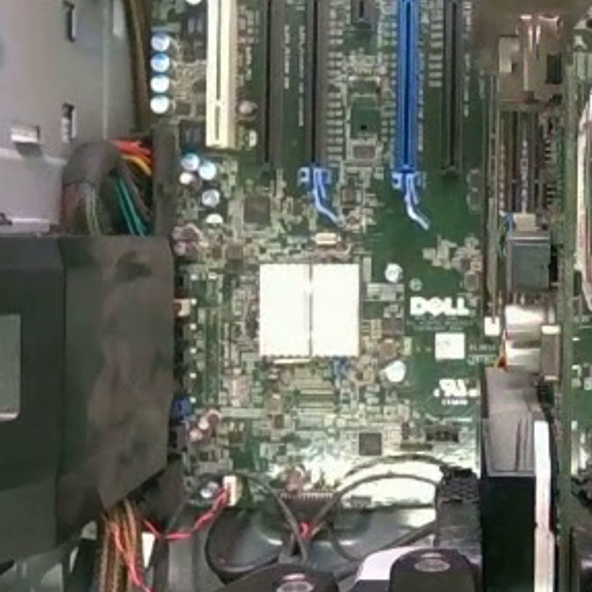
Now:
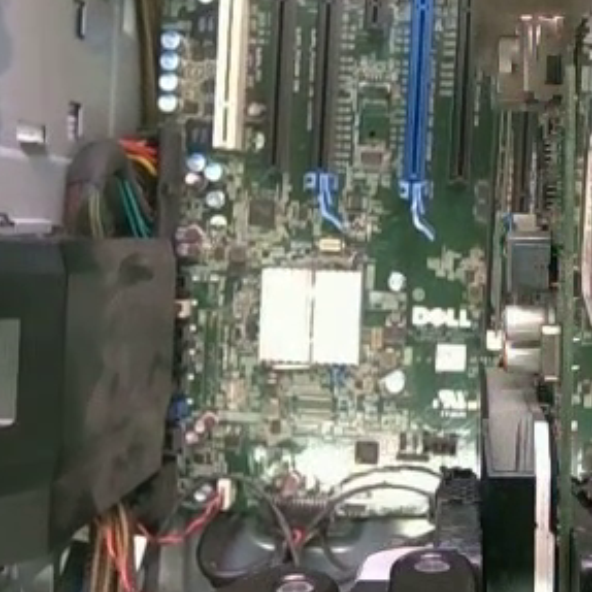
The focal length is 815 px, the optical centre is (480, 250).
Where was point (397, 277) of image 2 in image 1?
[393, 268]
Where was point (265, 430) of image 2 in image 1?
[268, 425]
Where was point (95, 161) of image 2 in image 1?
[90, 162]
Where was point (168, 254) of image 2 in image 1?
[165, 253]
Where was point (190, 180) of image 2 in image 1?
[185, 180]
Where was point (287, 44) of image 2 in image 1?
[276, 42]
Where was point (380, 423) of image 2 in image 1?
[382, 414]
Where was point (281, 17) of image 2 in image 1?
[269, 15]
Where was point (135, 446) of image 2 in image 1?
[139, 443]
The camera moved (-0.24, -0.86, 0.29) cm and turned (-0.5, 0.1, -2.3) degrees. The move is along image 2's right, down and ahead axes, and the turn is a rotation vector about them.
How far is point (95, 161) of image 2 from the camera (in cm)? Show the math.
Same point in image 1: (90, 162)
Lens distortion: small
Corrected for the turn = (90, 162) rotated by (0.5, -0.1, 2.3) degrees = (92, 139)
Shift in y = 139 - 161 = -22 px
Pixels from centre = 139 - 250 = -111 px
Depth = (focal length * move down - pixels from centre * move ahead) / shift = (815 * (-0.86) - (-111) * 0.29) / (-22) = (-700.9 - (-32.19)) / (-22) = -668.71 / (-22) = 30.4 cm
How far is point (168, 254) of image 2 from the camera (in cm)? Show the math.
Same point in image 1: (165, 253)
Lens distortion: small
Corrected for the turn = (165, 253) rotated by (0.5, -0.1, 2.3) degrees = (164, 233)
Shift in y = 233 - 254 = -21 px
Pixels from centre = 233 - 250 = -17 px
Depth = (focal length * move down - pixels from centre * move ahead) / shift = (815 * (-0.86) - (-17) * 0.29) / (-21) = (-700.9 - (-4.93)) / (-21) = -695.97 / (-21) = 33.1 cm
